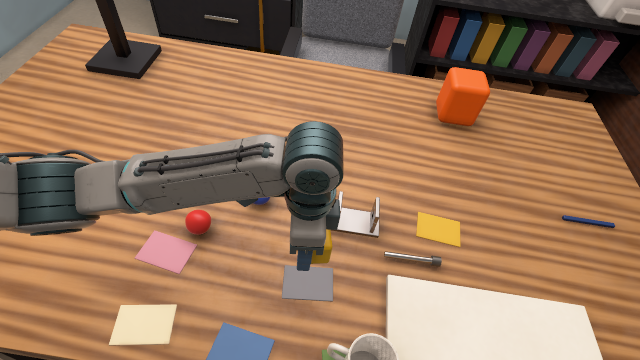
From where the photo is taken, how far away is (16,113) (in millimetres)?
1054

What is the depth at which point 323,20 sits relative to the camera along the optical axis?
5.868ft

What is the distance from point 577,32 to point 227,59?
6.596 feet

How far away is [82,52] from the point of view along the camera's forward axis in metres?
1.27

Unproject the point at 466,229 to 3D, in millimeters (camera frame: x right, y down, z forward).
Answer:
(381, 129, 937)

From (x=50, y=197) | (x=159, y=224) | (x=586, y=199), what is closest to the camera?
(x=50, y=197)

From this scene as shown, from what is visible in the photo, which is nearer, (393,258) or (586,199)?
(393,258)

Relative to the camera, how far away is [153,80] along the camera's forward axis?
120.6 cm

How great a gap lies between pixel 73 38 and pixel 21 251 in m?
0.89

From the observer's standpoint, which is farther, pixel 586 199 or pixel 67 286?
pixel 586 199

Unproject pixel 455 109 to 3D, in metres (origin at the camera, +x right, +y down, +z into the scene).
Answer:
(0.430, -0.224, 1.144)

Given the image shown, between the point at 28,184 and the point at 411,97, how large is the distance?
3.668 feet

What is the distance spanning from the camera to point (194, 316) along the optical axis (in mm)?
738

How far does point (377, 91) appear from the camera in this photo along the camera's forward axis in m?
1.28

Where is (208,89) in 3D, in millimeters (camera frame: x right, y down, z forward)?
(-372, -302, 1203)

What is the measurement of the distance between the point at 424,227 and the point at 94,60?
1.18 m

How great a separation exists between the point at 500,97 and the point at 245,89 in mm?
923

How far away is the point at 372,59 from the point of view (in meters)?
1.81

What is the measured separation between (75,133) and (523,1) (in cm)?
226.2

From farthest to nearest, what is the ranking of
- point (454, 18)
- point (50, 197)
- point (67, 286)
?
point (454, 18)
point (67, 286)
point (50, 197)

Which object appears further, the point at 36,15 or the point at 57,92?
the point at 36,15

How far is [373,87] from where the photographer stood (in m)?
1.29

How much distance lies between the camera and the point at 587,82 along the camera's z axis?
7.244ft
